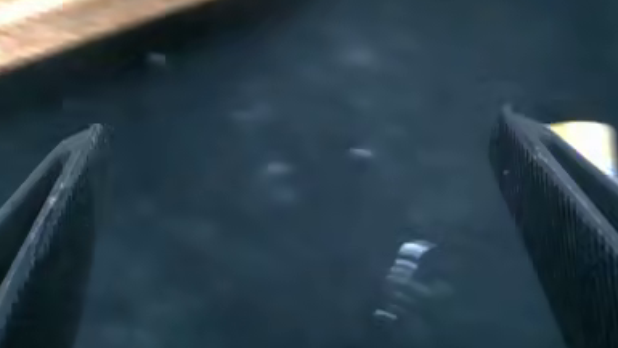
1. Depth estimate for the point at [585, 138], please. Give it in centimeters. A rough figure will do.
The point at [585, 138] sits about 36 cm away.
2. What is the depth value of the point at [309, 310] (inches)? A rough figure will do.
12 in or so.
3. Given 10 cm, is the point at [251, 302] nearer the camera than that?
no
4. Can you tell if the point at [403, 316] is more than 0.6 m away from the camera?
no
